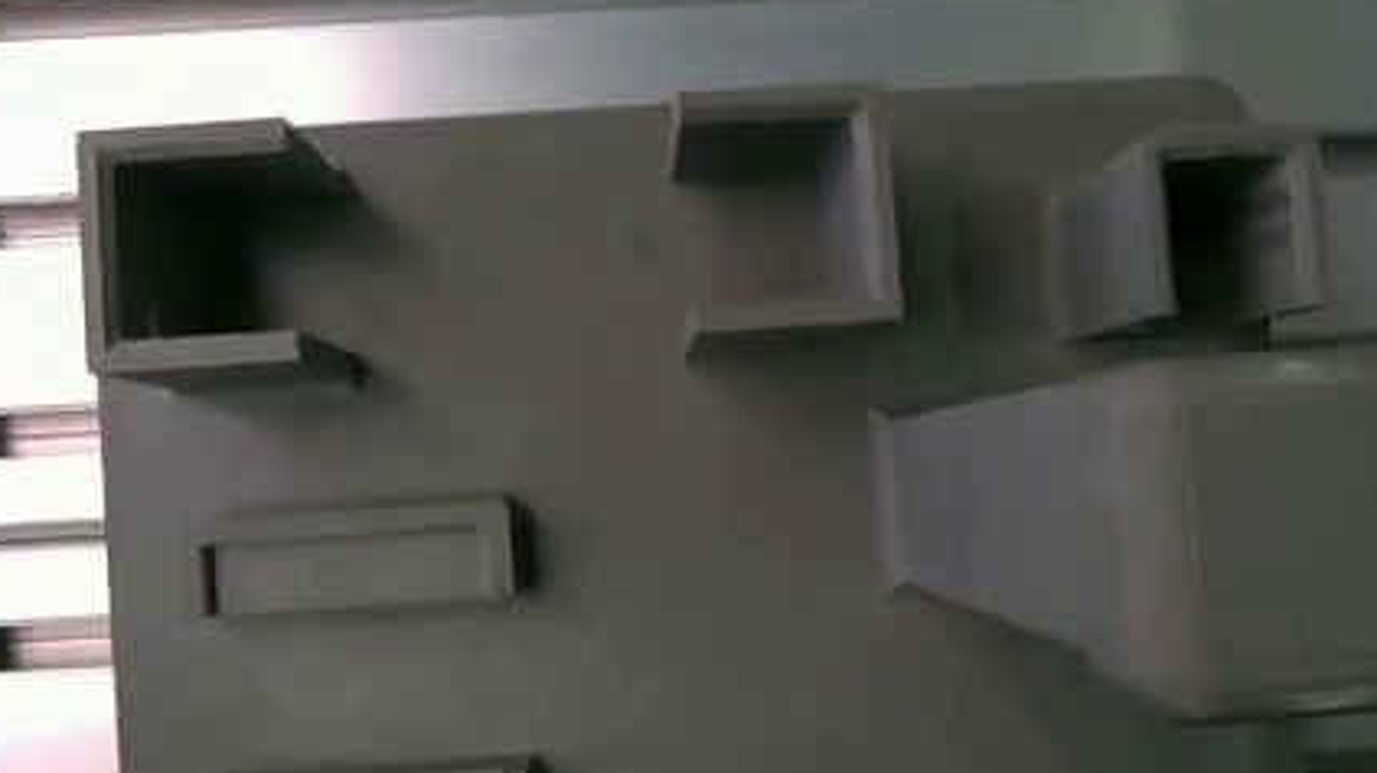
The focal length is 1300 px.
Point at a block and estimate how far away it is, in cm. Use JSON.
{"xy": [1241, 533], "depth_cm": 10.0}
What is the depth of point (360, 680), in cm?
23.5
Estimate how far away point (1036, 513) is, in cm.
13.5
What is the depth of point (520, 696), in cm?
23.5
